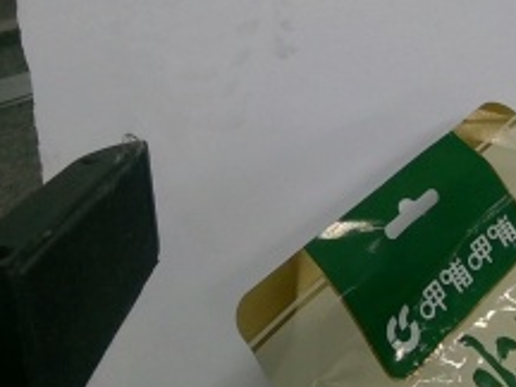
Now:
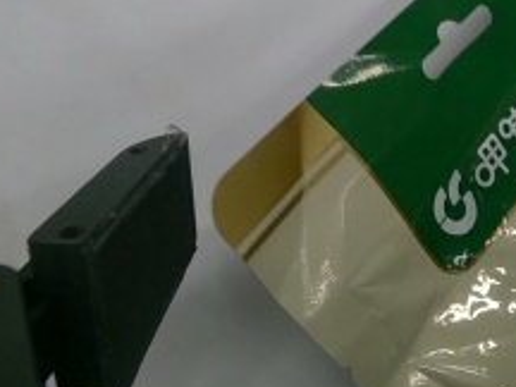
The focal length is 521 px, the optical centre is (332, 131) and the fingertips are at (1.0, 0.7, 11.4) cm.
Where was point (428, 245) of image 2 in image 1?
[380, 357]
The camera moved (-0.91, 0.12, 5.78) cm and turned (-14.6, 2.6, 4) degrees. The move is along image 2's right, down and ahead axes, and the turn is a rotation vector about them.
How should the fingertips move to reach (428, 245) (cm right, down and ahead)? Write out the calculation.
Match in image 1: (380, 357)
Lens distortion: small
With the camera's turn undone = (380, 357) rotated by (14.6, -2.6, -4) degrees = (364, 209)
Shift in x = 364 - 428 = -64 px
Pixels from centre = 364 - 332 = 32 px
Depth = (focal length * move right - pixels from centre * move ahead) / shift = (521 * (-0.91) - 32 * 5.78) / (-64) = (-474.11 - 184.96) / (-64) = -659.07 / (-64) = 10.3 cm
Right of the camera = (x - centre x) * depth / focal length = (428 - 332) * 10.3 / 521 = 1.9 cm
Down from the camera = (y - centre y) * depth / focal length = (245 - 131) * 10.3 / 521 = 2.3 cm
From the fingertips = (right, down, depth) - fingertips = (1.9, 2.3, 10.3) - (1.0, 0.7, 11.4) = (0.9, 1.6, -1.1) cm
If I closed now, would that point be between the fingertips? maybe
